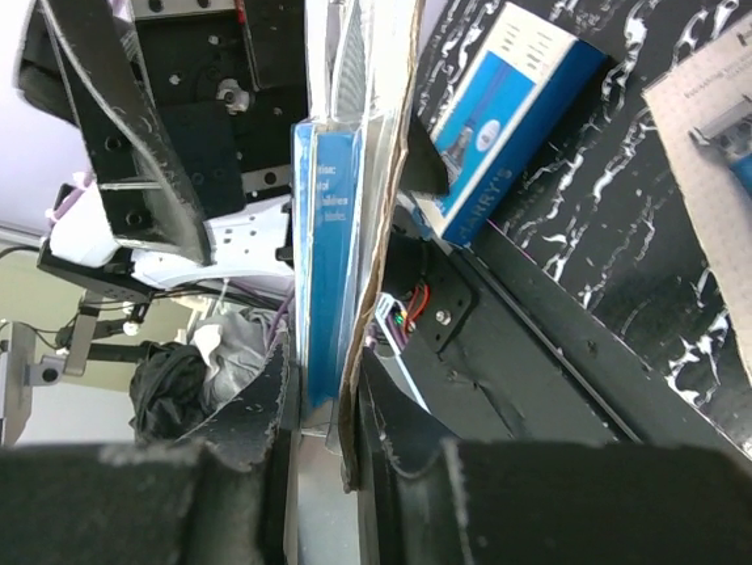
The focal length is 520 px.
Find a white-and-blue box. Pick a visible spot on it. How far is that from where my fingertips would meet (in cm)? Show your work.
Where the fingertips would meet: at (331, 354), depth ≈ 14.9 cm
White-and-blue box: at (529, 71), depth ≈ 40.8 cm
Forward = object depth − fingertip depth = 40.8 − 14.9 = 25.9 cm
Right of the fingertips ≈ 15.5 cm
Down from the fingertips ≈ -19.2 cm
Total distance = √(forward² + right² + down²) = √(25.9² + 15.5² + (-19.2)²) = 35.8 cm
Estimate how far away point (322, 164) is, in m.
0.106
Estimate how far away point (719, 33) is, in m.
0.314
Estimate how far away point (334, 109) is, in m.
0.107
